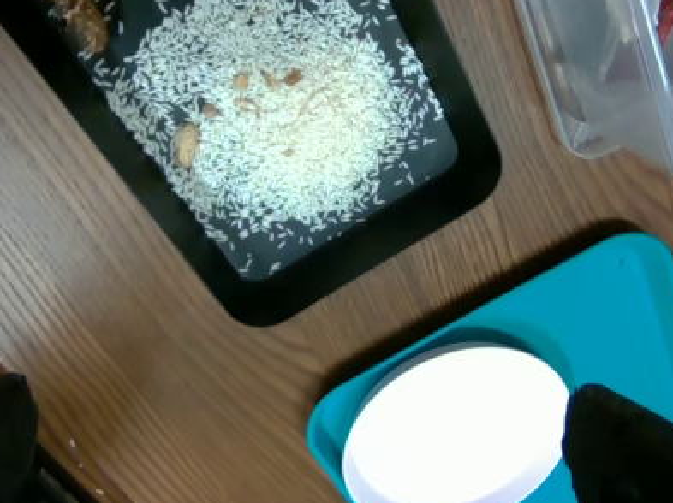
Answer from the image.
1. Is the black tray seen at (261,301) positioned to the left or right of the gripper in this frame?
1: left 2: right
1
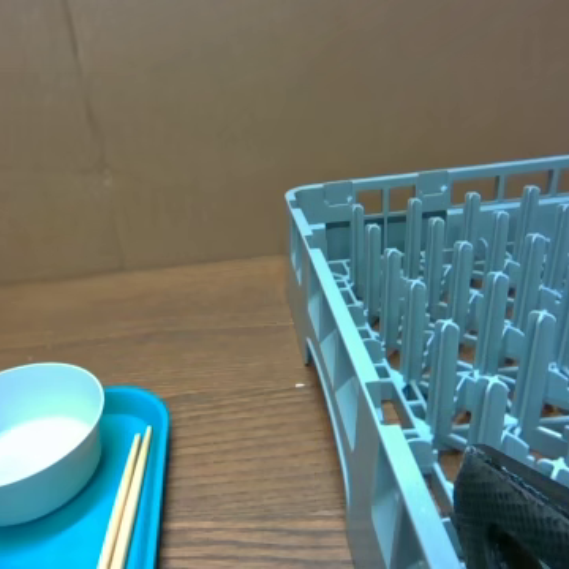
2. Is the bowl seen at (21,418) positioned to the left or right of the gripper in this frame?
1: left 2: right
1
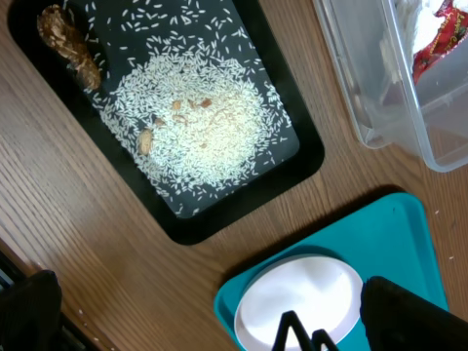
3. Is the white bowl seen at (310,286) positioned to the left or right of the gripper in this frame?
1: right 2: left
1
